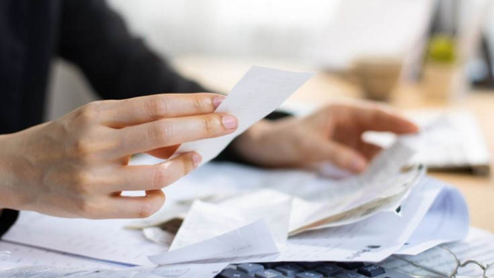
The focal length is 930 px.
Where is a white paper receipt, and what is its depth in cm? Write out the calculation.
Position in the image: (250, 105)
Edge pixels: (177, 152), (314, 72)
Apparent size = sqrt((314 - 177)^2 + (152 - 72)^2) = 159 px
True size: about 11.3 cm
Depth = focal length * true size / apparent size = 930 * 11.3 / 159 = 66.1 cm
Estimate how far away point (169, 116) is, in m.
0.668
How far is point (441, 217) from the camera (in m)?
0.736
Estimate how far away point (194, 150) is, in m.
0.698
